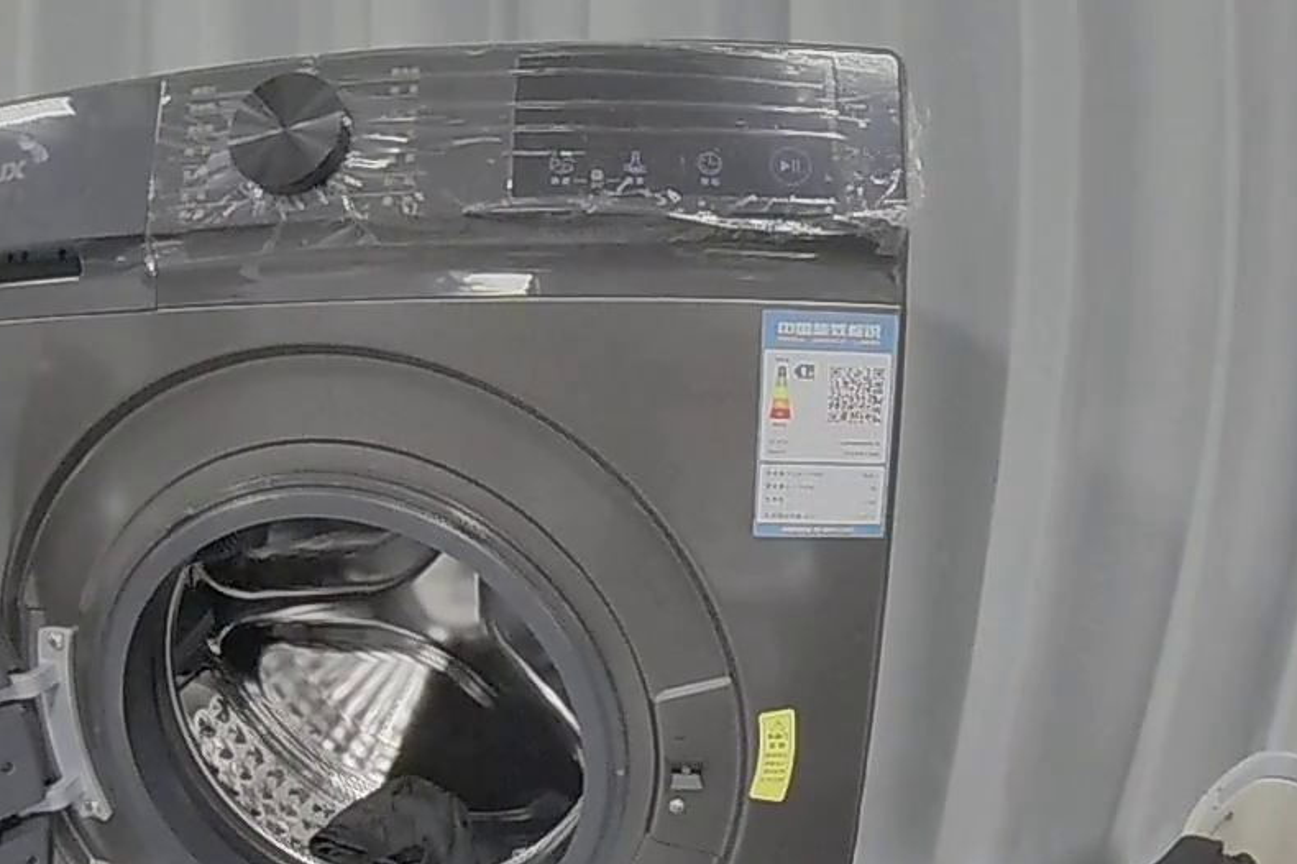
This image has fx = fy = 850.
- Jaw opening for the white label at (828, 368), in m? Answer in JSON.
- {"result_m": 0.067}
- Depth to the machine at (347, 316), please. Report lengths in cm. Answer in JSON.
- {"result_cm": 40.2}
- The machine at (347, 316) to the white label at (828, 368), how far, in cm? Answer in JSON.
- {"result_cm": 23.4}
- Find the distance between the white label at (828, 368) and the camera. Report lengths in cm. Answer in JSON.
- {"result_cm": 39.7}
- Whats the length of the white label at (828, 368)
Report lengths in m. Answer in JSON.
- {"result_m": 0.110}
